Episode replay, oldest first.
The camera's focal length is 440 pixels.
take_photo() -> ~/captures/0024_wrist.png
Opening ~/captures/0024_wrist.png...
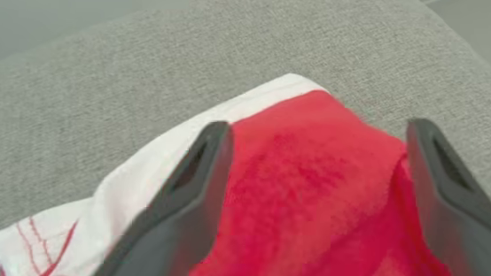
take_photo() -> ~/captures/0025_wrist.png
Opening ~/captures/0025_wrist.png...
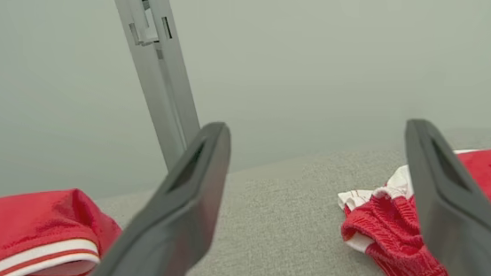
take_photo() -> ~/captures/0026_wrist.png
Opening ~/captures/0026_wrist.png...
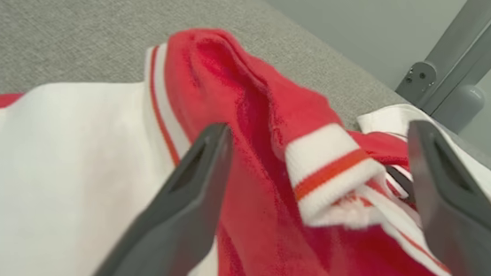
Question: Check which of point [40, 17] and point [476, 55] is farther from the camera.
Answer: Point [476, 55], by depth.

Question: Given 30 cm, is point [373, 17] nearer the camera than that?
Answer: no

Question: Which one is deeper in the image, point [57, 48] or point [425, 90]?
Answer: It would be point [425, 90].

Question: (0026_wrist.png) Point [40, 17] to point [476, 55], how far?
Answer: Roughly 46.7 cm.

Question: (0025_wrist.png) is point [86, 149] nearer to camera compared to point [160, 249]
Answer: no

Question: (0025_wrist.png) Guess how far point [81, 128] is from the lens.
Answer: About 76.6 cm.

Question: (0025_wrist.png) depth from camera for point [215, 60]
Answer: 72.8 cm.

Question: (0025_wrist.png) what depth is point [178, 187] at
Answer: The depth is 9.4 cm.

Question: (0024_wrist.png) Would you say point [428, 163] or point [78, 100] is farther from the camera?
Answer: I think point [78, 100].

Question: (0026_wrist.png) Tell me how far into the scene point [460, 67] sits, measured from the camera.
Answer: That's 51.8 cm.

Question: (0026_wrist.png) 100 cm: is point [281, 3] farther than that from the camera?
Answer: no

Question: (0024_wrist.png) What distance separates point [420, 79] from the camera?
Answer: Estimated at 22.0 cm.

